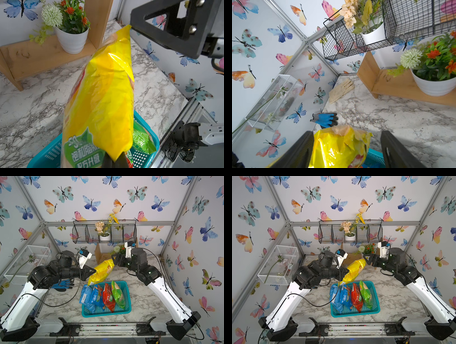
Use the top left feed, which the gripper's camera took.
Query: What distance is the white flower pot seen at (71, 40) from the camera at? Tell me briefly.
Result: Close to 0.431 m.
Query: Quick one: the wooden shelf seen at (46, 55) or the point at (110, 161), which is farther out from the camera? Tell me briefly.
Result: It's the wooden shelf seen at (46, 55).
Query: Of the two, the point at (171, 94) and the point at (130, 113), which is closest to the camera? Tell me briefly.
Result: The point at (130, 113) is nearer.
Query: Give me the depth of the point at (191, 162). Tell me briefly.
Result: About 0.526 m.
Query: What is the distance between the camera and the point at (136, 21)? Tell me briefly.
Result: 0.120 m or so.
